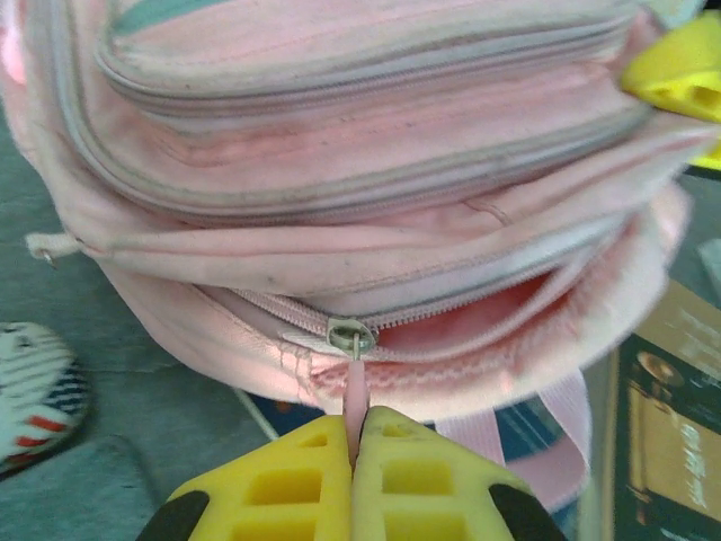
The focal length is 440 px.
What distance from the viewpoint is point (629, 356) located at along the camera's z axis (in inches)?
11.78

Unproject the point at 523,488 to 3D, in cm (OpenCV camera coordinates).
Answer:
(2.4, 3.1, 6.3)

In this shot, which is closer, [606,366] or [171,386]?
[171,386]

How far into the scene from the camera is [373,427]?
82 millimetres

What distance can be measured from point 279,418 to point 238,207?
12.9cm

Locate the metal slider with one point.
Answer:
[347, 336]

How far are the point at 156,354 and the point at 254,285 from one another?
0.130 m

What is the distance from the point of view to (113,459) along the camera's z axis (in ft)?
0.562

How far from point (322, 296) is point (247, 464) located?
6.0cm

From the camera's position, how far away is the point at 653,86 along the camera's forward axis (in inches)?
6.59

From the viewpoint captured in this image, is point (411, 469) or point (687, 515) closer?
point (411, 469)

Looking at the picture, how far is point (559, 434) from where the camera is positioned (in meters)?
0.268

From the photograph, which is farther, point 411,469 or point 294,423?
point 294,423

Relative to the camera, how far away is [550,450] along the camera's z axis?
260 millimetres

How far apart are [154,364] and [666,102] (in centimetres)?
25.3

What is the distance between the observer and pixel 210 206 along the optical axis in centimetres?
12.9

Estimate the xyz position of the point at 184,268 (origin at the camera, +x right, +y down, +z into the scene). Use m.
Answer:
(-0.048, -0.001, 0.123)

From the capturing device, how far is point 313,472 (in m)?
0.070
